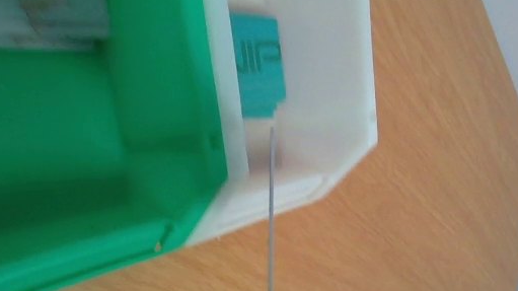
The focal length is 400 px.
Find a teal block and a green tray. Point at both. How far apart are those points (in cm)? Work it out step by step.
Teal block: at (254, 62), depth: about 25.9 cm
Green tray: at (47, 163), depth: about 19.1 cm
Difference in the image plane: about 12.3 cm
Depth difference = 25.9 - 19.1 = 6.8 cm
Total distance = sqrt(difference in the image plane^2 + depth difference^2) = sqrt(12.3^2 + 6.8^2) = 14.1 cm
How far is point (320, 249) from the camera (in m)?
0.347
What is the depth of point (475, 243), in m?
0.608
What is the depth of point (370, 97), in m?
0.243
